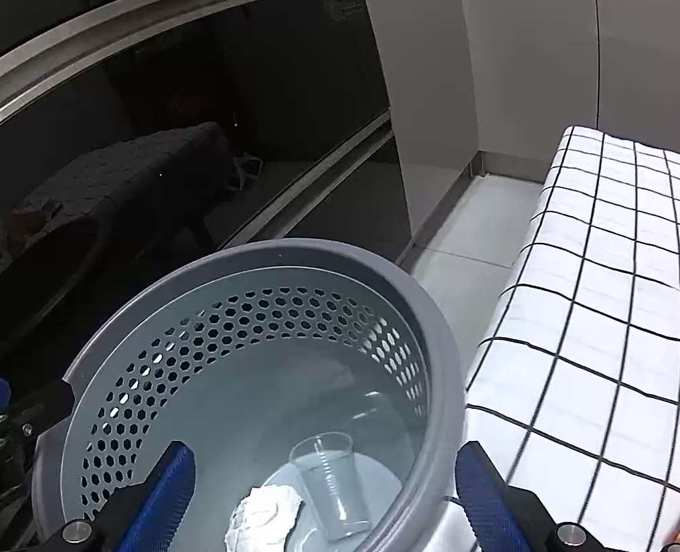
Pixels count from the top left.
direct distance the surface at (x=268, y=208)–the surface at (x=474, y=31) ... 84 cm
camera distance the surface at (x=474, y=31) minus the surface at (x=596, y=400) ... 74 cm
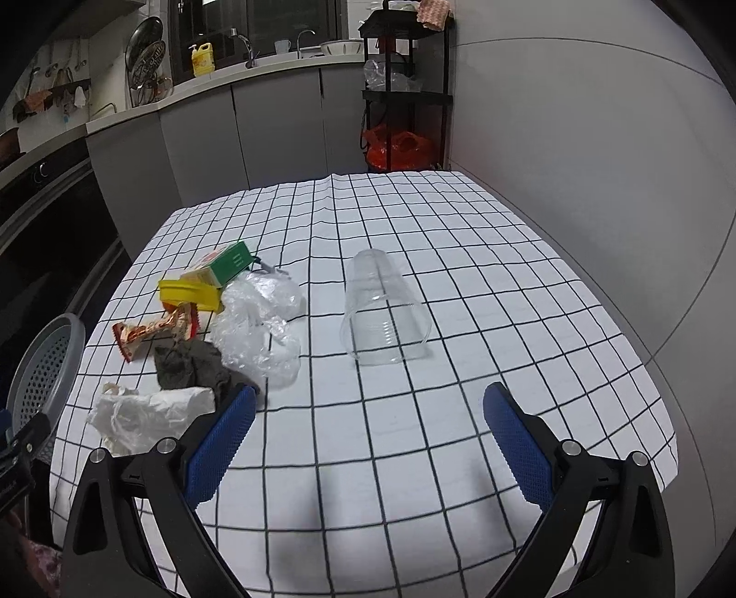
direct distance the surface at (x=464, y=143)–the surface at (x=493, y=478) ... 81 cm
camera distance the surface at (x=516, y=231) minus the surface at (x=493, y=478) ... 22 cm
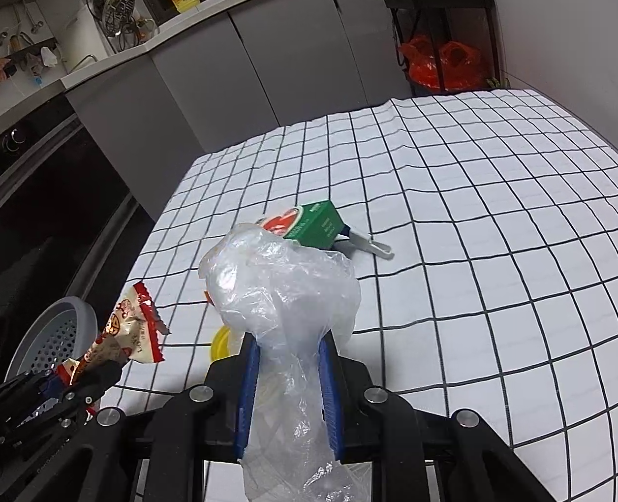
direct distance the surface at (x=440, y=237)–the surface at (x=217, y=233) ... 24 cm
camera distance the surface at (x=73, y=176) minus the surface at (x=440, y=237) ... 31 cm
